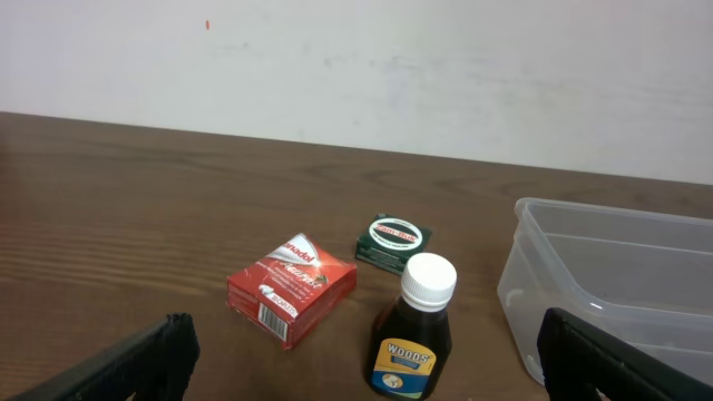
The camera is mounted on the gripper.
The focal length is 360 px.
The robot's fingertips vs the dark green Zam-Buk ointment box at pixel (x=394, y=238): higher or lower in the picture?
In the picture, the robot's fingertips appear lower than the dark green Zam-Buk ointment box at pixel (x=394, y=238).
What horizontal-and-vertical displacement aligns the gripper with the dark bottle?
Right 1 inch / down 4 inches.
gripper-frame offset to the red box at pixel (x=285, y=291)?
Move the gripper 2 inches to the left, 4 inches down and 6 inches forward.
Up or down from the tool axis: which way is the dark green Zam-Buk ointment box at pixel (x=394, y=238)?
Move the gripper down.
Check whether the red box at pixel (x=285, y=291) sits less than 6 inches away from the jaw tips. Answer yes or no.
No.
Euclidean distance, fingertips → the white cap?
5 inches.
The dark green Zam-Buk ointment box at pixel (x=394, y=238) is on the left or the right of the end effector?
Right.
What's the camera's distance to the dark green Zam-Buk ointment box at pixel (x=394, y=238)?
15 inches.
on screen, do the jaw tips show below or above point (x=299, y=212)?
In the camera image, the jaw tips are below point (x=299, y=212).
